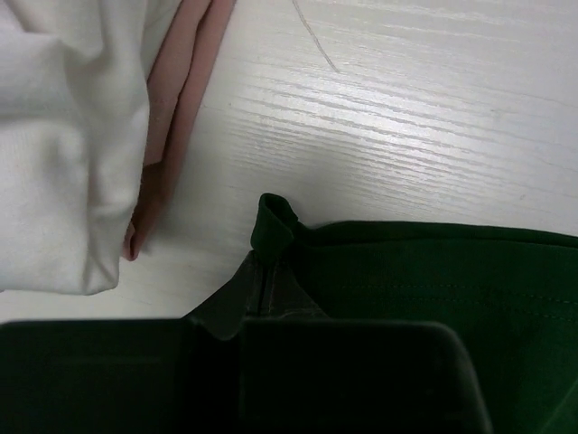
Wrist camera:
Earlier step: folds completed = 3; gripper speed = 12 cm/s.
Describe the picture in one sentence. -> Black gripper jaws are at a corner of a dark green cloth on a white wood-grain surface, with white and dusty pink fabric at the left.
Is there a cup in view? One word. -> No
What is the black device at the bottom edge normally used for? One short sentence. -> It is used to grip and pick up objects.
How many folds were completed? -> 3 folds
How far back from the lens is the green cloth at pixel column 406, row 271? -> about 14.7cm
